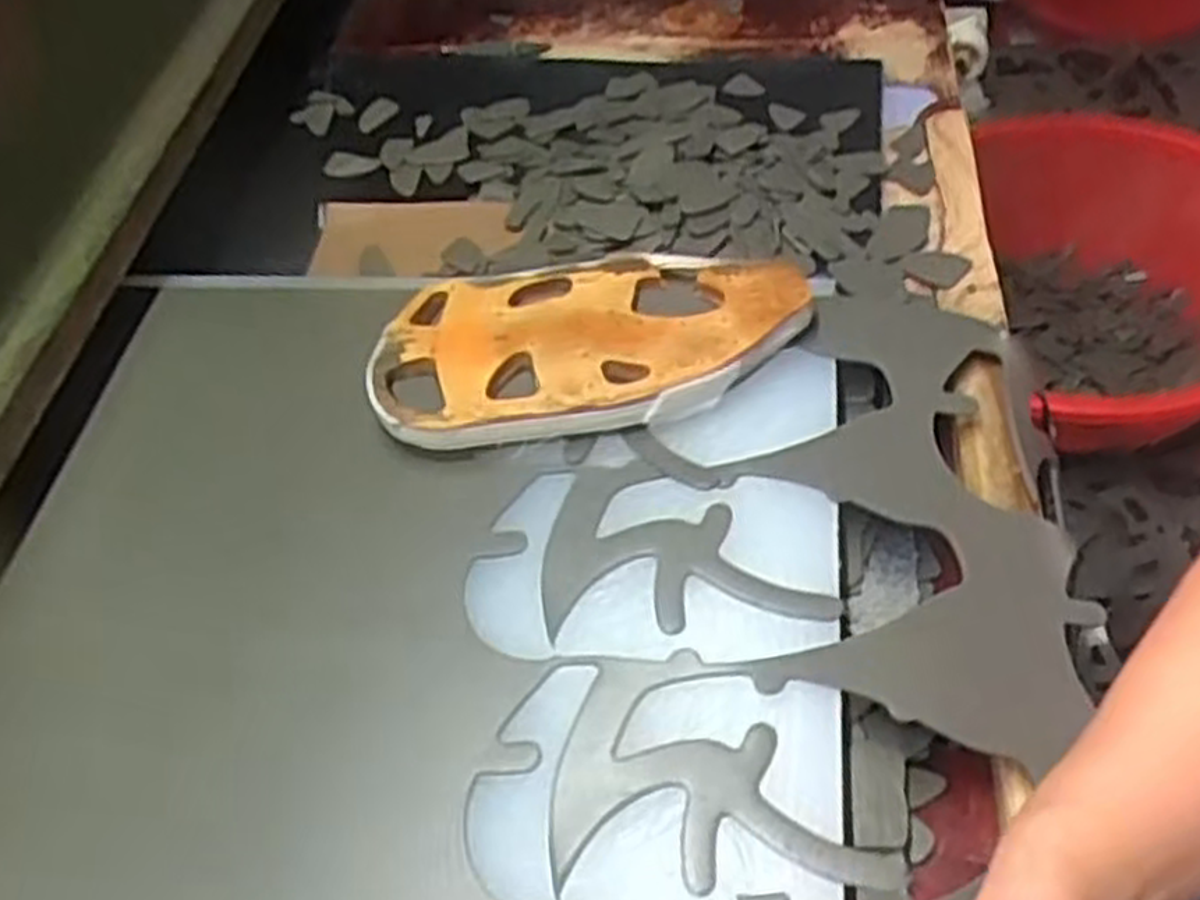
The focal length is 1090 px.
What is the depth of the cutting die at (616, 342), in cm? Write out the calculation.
Endpoints: (363, 379), (812, 316)
Real span ≈ 22.5 cm
Span in the image = √((812 - 363)² + (379 - 316)²) = 453 px
Distance = focal length · real span / span in the image = 1090 · 22.5 / 453 = 54.1 cm
